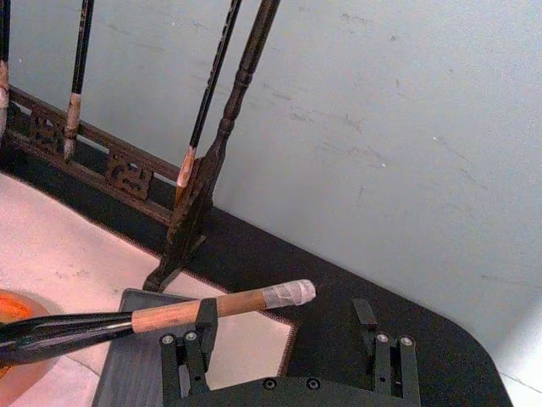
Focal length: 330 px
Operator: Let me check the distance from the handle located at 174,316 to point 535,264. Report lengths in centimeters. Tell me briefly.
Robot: 43.2 cm or so.
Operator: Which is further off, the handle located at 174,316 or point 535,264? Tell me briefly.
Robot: Farther: point 535,264
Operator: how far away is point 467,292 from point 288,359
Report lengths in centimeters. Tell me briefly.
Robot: Close to 28.5 cm.
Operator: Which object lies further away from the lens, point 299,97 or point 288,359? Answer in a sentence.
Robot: I think point 299,97.
